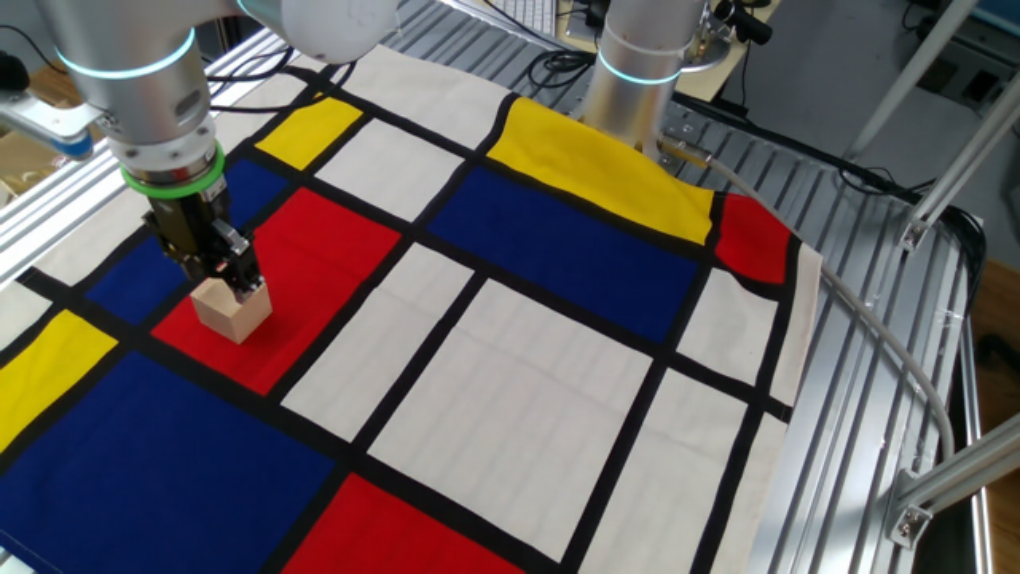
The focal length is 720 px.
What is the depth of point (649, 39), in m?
0.963
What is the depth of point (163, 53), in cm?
54.3
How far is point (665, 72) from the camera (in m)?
1.009
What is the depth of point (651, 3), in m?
0.928
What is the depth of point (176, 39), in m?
0.547
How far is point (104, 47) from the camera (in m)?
0.515
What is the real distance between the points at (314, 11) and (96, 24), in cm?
15.4
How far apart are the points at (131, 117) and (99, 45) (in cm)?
6.7
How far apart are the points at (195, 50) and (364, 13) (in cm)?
17.2
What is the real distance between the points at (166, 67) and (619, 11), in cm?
61.6
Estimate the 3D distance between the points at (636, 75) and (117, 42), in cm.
68.4
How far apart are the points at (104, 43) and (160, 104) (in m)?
0.064
